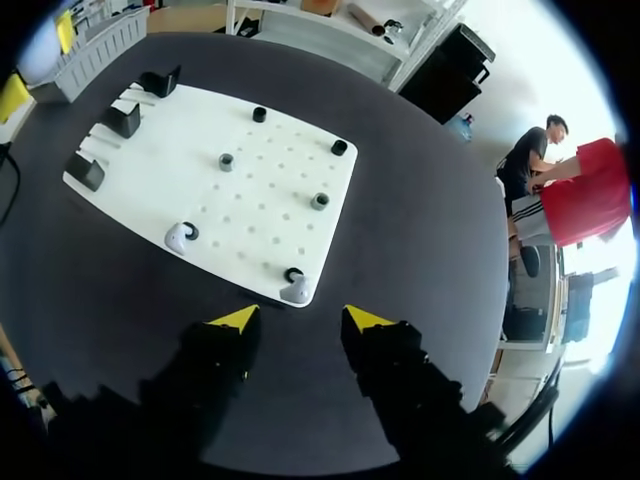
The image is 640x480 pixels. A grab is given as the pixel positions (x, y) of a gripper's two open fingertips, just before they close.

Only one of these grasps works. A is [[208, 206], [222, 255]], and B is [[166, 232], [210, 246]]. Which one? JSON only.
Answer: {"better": "B", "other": "misses"}

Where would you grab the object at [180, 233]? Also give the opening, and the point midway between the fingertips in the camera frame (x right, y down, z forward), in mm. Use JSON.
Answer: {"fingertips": [[162, 226], [215, 254]], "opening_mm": 46, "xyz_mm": [-83, 5, 129]}

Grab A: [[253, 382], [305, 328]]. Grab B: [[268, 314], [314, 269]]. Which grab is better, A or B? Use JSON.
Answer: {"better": "B", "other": "misses"}

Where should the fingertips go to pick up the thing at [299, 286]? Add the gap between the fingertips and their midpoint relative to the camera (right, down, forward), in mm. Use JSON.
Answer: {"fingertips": [[254, 321], [324, 260]], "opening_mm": 67, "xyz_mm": [-11, 40, 143]}

